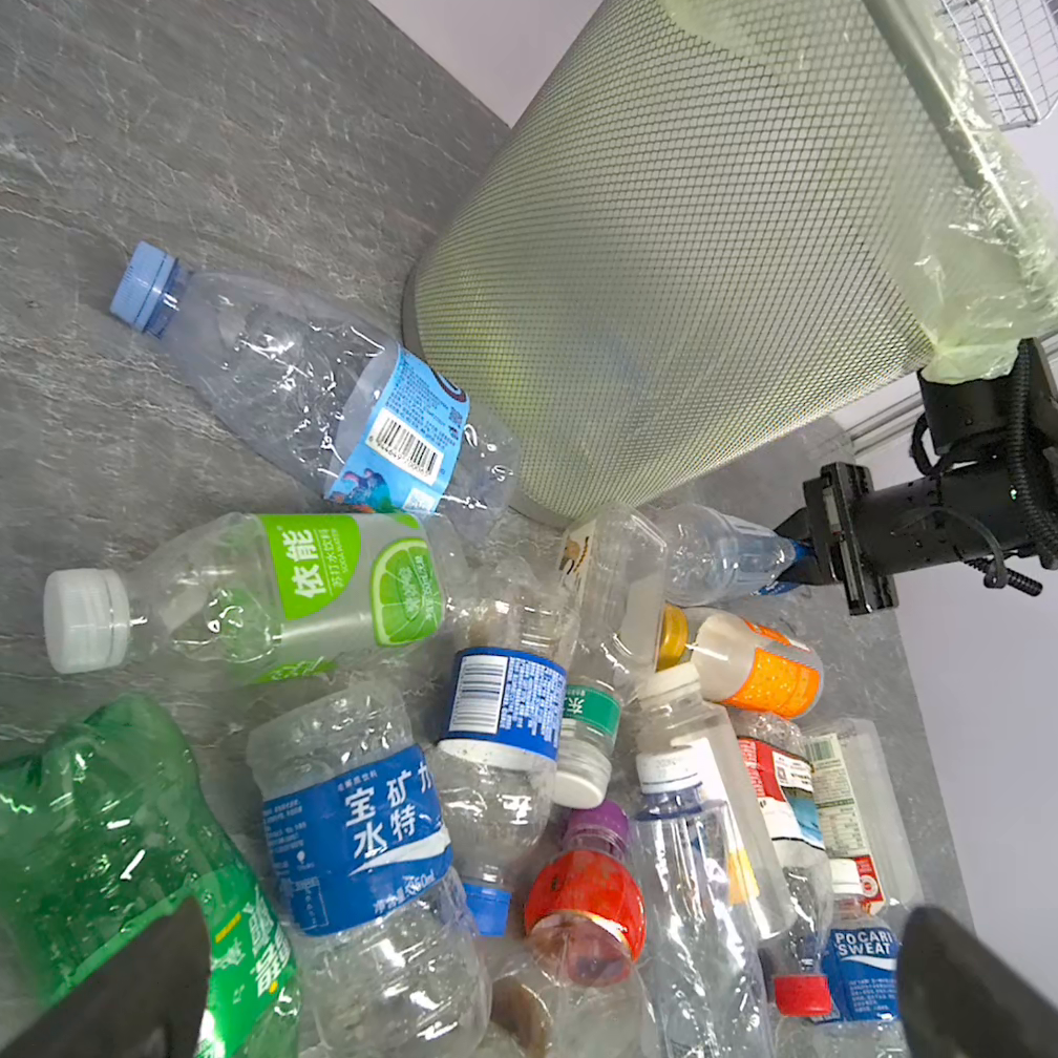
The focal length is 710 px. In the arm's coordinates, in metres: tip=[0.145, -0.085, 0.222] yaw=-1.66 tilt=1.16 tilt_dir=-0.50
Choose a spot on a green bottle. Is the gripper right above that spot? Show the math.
Green bottle: pixel (90, 837)
Going straight down, the gripper lands at: (78, 987)
Offset right in the image: about -0.021 m
Offset up in the image: about 0.033 m
Image right, in the arm's axes = (cos(yaw), sin(yaw)) = (cos(-1.66), sin(-1.66)) = (-0.089, -0.996)
Image up, in the arm's axes = (-sin(yaw), cos(yaw)) = (0.996, -0.089)
Move = offset right * image right + offset up * image up = -0.021 * (-0.089, -0.996) + 0.033 * (0.996, -0.089) = (0.035, 0.018) m
New position = tip + move = (0.145, -0.085) + (0.035, 0.018) = (0.180, -0.067) m
Distance to move = sqrt(0.035^2 + 0.018^2) = 0.039 m
Lined up (within 0.02 m)? 0.039 >= 0.02, so no
